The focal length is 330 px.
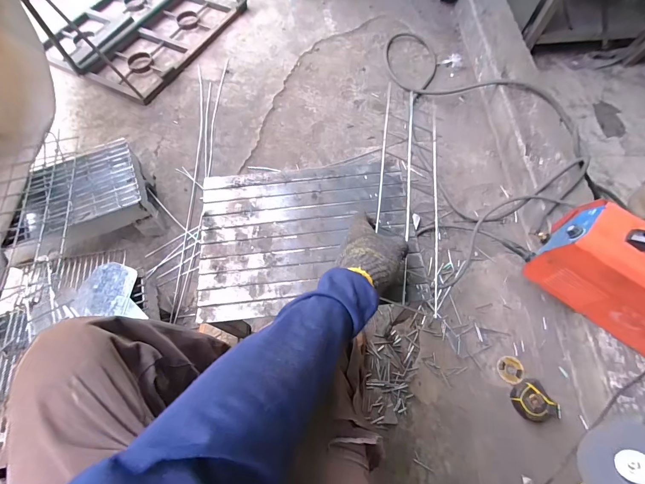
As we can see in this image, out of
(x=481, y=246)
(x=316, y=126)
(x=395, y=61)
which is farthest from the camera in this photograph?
(x=395, y=61)

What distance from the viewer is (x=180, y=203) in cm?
102.4

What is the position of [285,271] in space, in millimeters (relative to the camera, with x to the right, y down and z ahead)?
(-57, 46, 504)

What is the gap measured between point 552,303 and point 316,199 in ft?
2.317

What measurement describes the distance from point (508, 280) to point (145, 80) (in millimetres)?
1459

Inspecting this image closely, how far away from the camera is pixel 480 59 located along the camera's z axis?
1173mm

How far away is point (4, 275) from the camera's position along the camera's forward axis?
0.744m

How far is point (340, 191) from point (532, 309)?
2.143 feet

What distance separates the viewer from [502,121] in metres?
1.051

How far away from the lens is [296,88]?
4.063 feet

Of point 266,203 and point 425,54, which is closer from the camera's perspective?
point 266,203

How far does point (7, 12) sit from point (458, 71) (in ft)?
4.635

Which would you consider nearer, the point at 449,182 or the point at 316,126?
the point at 449,182

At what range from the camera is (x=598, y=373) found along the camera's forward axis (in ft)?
2.358

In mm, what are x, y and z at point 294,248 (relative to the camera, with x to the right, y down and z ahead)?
(-45, 11, 522)

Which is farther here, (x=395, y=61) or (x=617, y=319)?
(x=395, y=61)

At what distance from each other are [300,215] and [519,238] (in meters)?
0.732

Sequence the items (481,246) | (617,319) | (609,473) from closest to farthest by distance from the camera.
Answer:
1. (609,473)
2. (617,319)
3. (481,246)

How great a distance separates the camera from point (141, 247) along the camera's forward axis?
973 millimetres

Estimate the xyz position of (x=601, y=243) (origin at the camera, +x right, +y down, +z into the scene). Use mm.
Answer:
(526, 4, 615)

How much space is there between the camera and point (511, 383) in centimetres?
78.5

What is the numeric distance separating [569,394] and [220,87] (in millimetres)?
1442

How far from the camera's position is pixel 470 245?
90.2 centimetres
